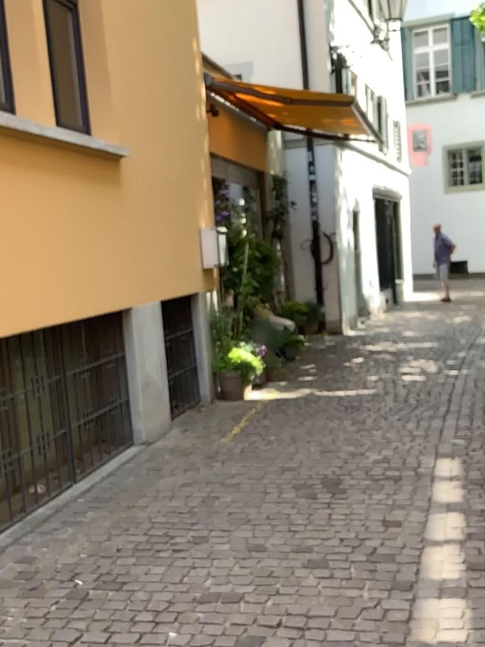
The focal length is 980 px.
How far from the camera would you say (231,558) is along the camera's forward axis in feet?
14.3

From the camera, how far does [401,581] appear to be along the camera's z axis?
13.0 feet

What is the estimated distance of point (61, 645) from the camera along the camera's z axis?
3.49 meters

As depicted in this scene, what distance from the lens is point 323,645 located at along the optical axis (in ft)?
11.1
